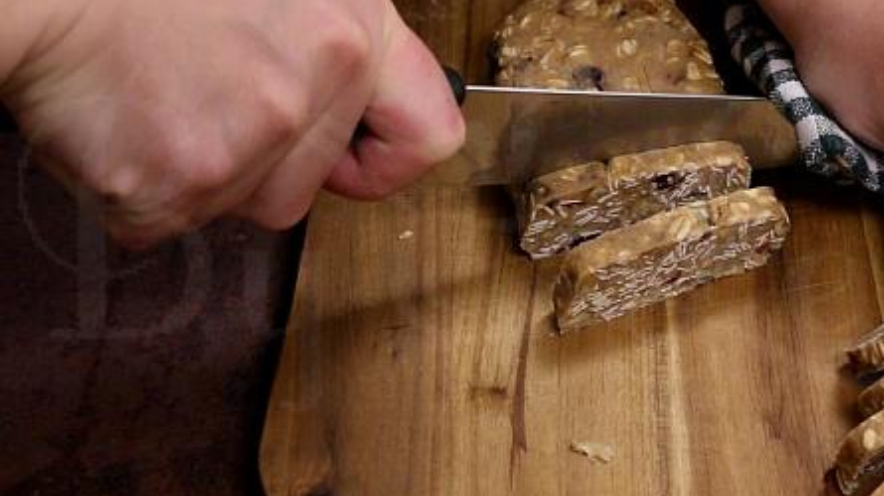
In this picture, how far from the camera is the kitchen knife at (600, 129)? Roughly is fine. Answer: 0.89 metres
